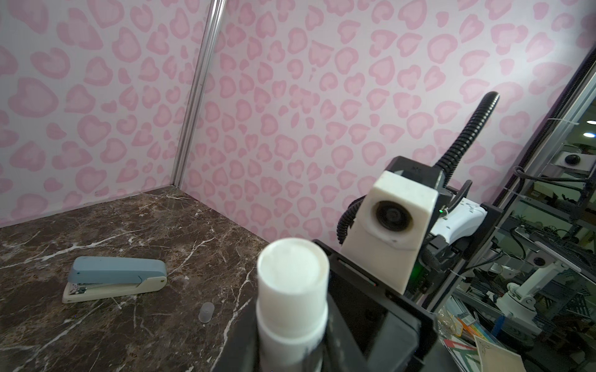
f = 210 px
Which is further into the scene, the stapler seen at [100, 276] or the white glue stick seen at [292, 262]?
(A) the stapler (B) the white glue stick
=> (A) the stapler
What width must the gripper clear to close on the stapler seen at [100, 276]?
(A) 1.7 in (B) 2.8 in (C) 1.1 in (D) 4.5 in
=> (B) 2.8 in
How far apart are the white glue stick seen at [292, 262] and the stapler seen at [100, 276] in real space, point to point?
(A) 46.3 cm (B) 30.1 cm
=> (A) 46.3 cm
